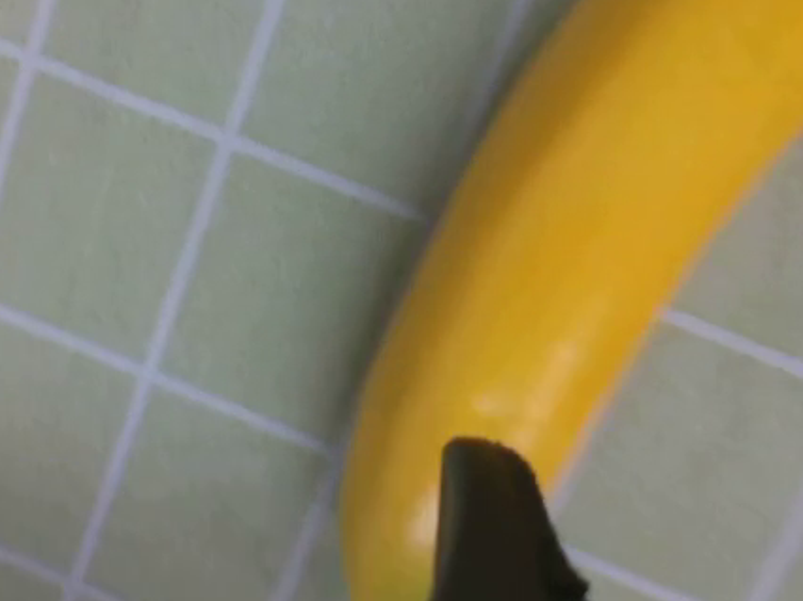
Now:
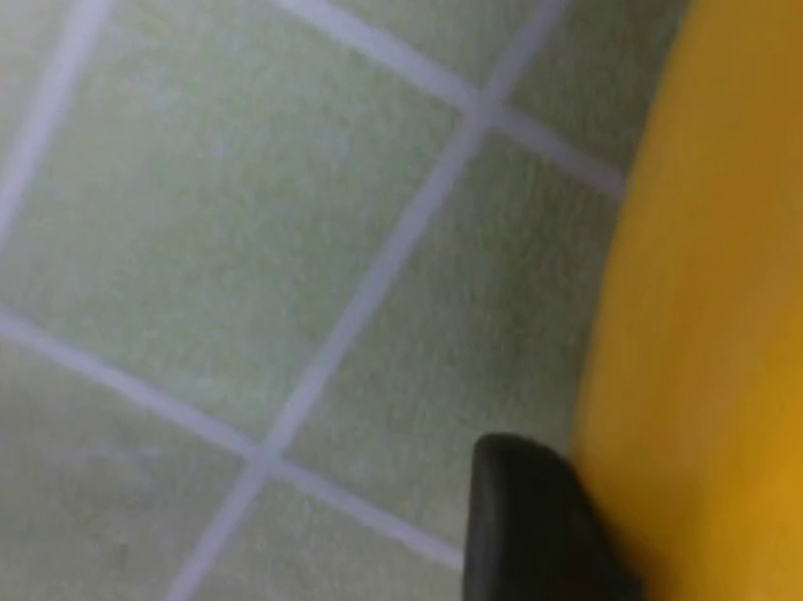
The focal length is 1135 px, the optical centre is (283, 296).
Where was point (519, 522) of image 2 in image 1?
on the gripper
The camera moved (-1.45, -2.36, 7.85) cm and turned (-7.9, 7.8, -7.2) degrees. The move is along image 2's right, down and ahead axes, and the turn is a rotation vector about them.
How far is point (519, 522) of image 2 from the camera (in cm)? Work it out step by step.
In image 1: it moves with the camera, so can't triangulate
Estimated depth ≈ 9.7 cm
